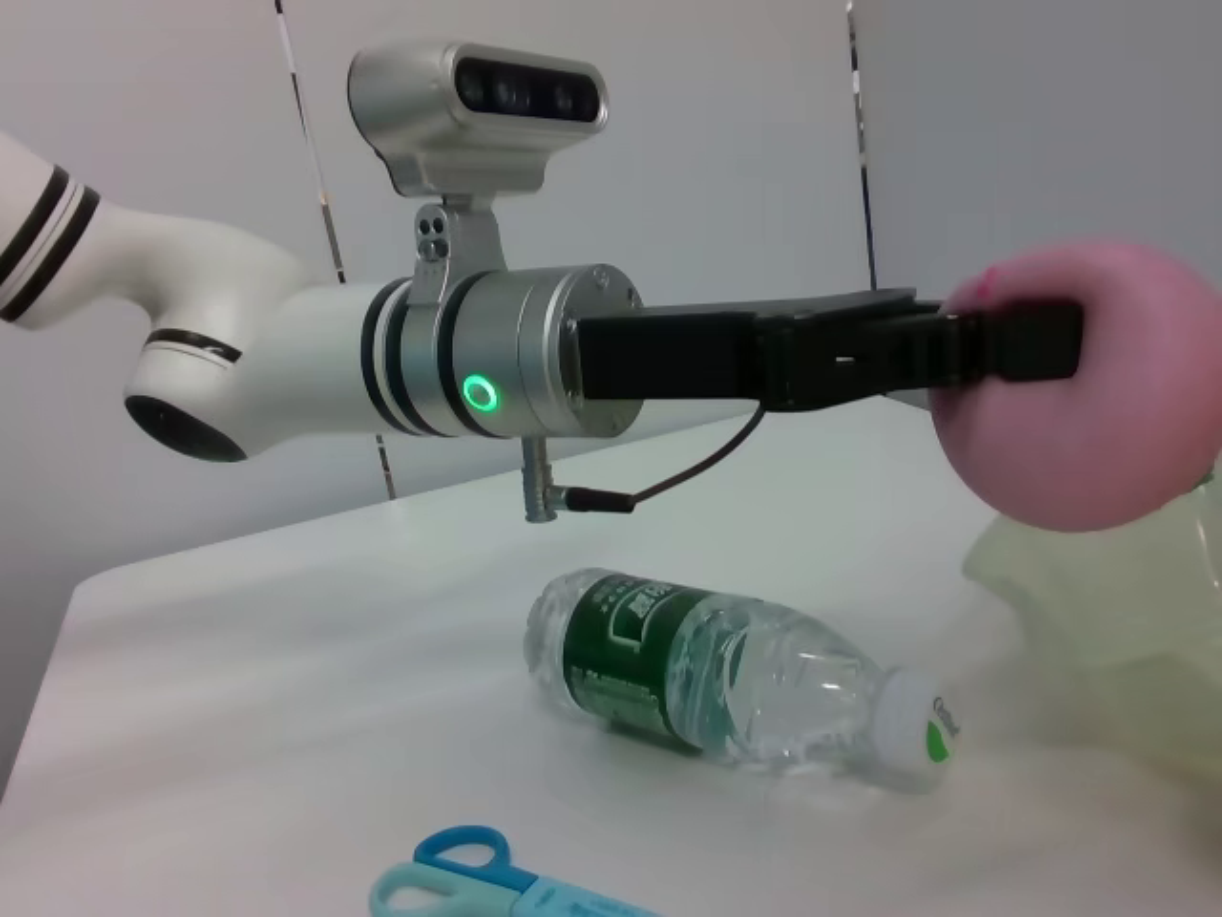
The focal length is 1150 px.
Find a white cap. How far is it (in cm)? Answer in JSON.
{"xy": [913, 726], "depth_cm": 37.8}
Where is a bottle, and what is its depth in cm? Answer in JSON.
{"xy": [732, 677], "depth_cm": 41.2}
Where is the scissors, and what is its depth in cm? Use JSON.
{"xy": [493, 889], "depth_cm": 37.6}
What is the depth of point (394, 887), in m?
0.393
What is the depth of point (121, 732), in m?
0.543
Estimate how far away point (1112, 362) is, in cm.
28.5
